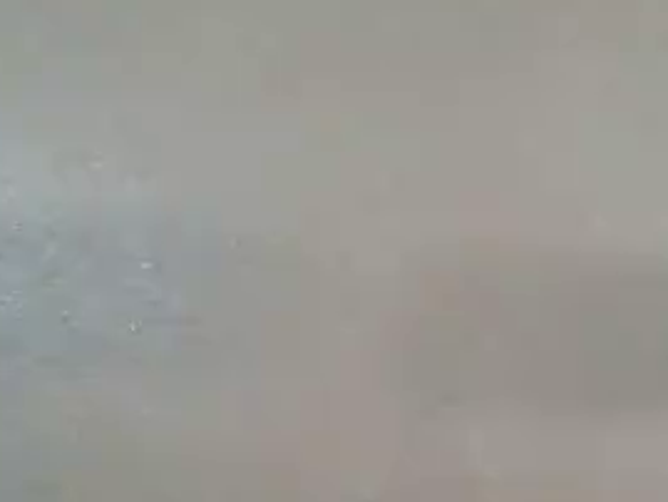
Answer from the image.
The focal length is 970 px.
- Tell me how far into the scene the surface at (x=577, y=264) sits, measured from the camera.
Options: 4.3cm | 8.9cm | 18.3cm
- 18.3cm
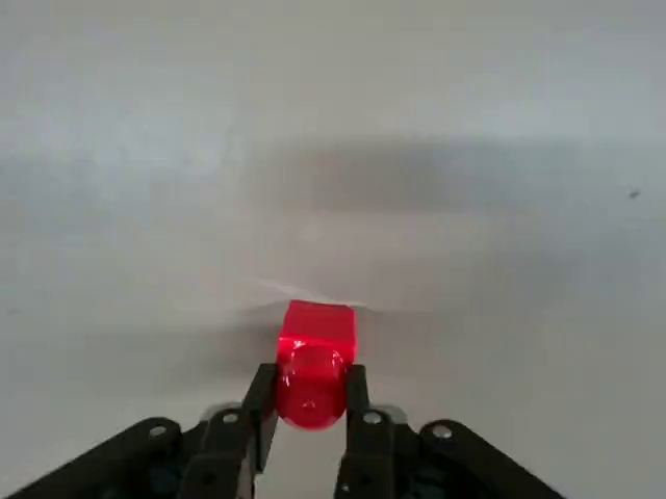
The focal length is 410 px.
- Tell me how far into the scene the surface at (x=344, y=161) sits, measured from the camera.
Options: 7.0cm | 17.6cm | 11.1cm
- 17.6cm
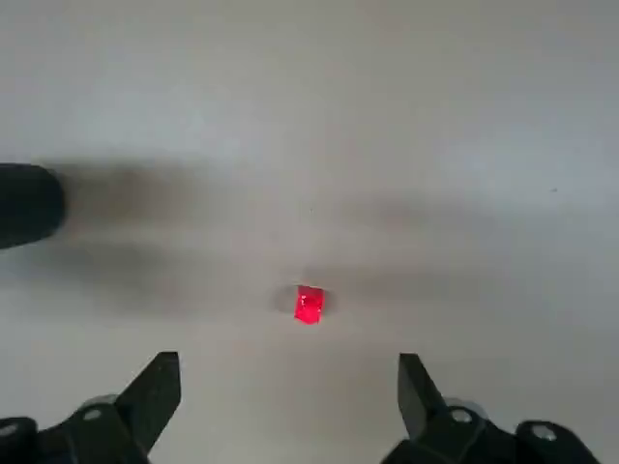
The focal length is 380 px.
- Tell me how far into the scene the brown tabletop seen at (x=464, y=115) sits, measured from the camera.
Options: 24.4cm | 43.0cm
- 43.0cm
